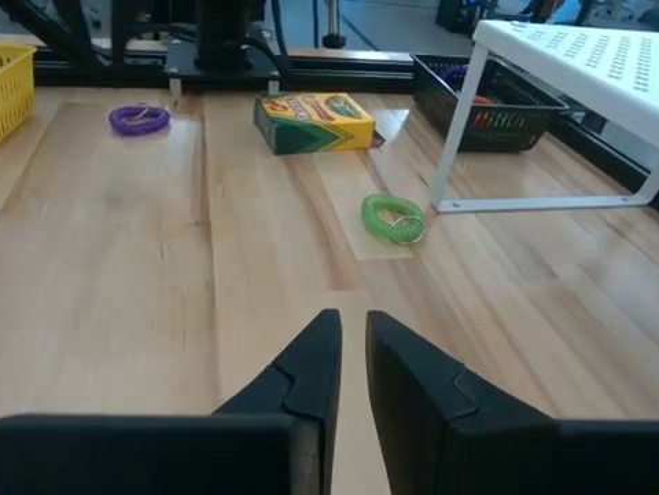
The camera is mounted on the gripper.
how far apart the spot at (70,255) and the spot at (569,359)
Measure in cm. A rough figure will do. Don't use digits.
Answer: thirty centimetres
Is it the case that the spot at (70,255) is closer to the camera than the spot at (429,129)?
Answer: yes
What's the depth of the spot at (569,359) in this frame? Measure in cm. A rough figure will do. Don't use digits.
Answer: twenty-five centimetres
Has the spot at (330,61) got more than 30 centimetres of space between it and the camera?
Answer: yes
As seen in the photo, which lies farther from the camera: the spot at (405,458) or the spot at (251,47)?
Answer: the spot at (251,47)
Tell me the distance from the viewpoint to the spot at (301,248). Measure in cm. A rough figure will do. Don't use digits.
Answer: thirty centimetres
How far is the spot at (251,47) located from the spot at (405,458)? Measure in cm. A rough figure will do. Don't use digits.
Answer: fifty-four centimetres
